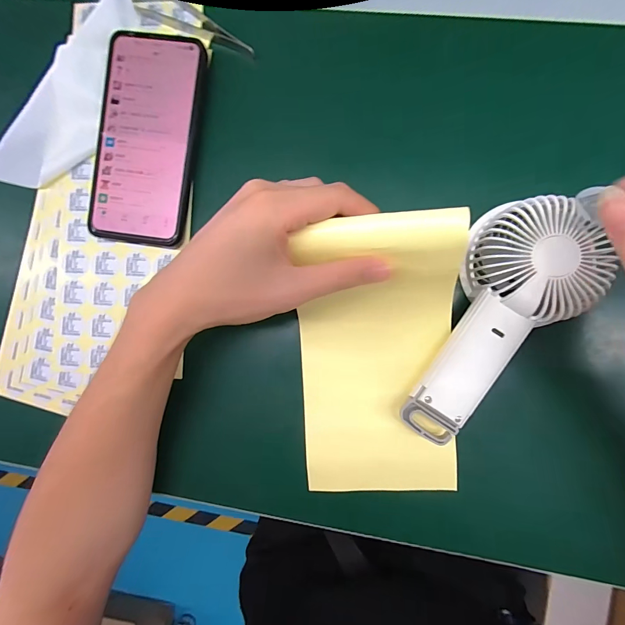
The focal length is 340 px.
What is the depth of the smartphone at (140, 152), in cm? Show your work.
Edges: (161, 34), (133, 243)
Physical size parallel to the image plane ≈ 16.8 cm
Size in pixels = √((161 - 133)² + (243 - 34)²) = 211 px
Distance = focal length × physical size / size in pixels = 340 × 16.8 / 211 = 27.1 cm
